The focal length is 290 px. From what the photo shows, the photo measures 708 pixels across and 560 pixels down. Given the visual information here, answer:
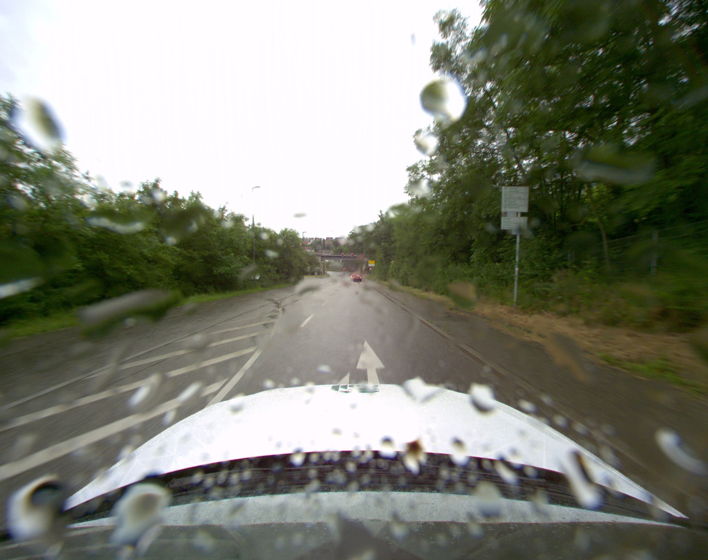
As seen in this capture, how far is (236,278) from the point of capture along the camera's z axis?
25.1m

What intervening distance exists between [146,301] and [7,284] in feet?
23.8

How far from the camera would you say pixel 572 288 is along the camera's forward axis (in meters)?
7.34

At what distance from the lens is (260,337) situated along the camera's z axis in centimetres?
721

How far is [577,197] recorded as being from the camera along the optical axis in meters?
14.2

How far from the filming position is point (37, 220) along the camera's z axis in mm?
11413

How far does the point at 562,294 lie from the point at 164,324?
11544mm

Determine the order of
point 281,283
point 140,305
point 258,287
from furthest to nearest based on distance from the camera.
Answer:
point 281,283, point 258,287, point 140,305

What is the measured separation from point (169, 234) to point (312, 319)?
14.7 m

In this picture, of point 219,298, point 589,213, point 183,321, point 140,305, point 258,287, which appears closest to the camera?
point 589,213

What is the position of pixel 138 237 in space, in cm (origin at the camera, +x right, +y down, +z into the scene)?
(-1060, -208, 1408)

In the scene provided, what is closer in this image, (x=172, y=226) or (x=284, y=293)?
(x=172, y=226)

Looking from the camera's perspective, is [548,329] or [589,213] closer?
[548,329]

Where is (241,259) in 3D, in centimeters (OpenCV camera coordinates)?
(-945, -169, 2422)

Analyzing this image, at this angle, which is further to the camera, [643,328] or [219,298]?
[219,298]

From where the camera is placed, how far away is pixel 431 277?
65.1 ft

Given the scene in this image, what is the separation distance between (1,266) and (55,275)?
232 centimetres

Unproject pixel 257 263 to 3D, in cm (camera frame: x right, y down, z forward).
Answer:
(-1062, -174, 3159)

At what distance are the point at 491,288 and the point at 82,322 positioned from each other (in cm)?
1413

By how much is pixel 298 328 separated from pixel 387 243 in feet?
127

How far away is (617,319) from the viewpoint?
612 cm

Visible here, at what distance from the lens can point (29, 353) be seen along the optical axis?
18.7ft

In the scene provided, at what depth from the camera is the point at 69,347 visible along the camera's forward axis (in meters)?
6.21
